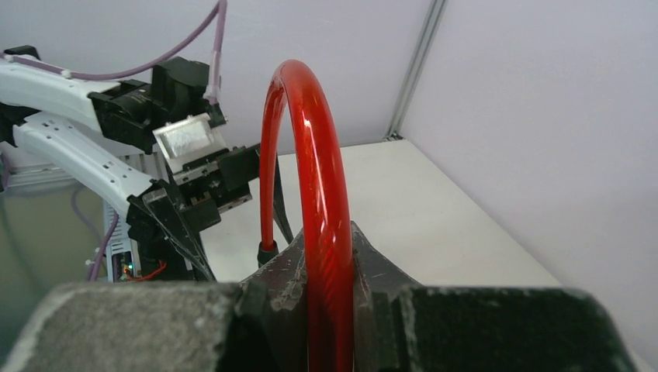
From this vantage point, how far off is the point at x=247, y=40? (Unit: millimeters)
741 millimeters.
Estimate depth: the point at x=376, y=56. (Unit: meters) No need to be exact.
0.94 meters.
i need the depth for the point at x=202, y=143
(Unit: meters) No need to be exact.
0.31 meters.
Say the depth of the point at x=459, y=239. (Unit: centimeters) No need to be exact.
79 centimeters.
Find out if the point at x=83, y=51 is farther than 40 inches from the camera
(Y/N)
N.
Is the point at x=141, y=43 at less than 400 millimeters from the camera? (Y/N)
N.
